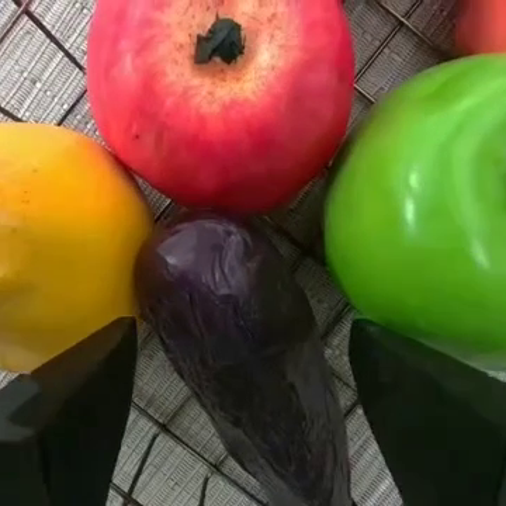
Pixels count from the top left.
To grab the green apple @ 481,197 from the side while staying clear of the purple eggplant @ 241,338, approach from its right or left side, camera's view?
Right

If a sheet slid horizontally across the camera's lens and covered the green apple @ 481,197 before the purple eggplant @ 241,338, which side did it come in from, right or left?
Right

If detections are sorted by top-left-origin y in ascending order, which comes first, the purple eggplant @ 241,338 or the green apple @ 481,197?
The green apple

